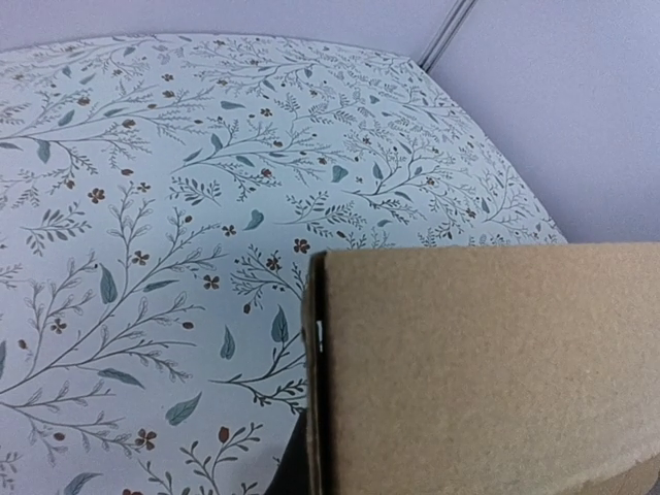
Question: distance from camera to the spot at pixel (344, 257)? (Unit: millimeters) Number only.
Answer: 63

Question: distance from camera to the spot at pixel (561, 275)? (Unit: millimeters) Number only.
Answer: 60

Question: distance from camera to the spot at pixel (328, 65)? (Unit: millimeters) Number only.
Answer: 570

Question: distance from camera to the spot at pixel (157, 248)? (Unit: millimeters) Number only.
Answer: 269

Question: distance from camera to the spot at pixel (330, 273)? (Unit: millimeters) Number only.
Answer: 61

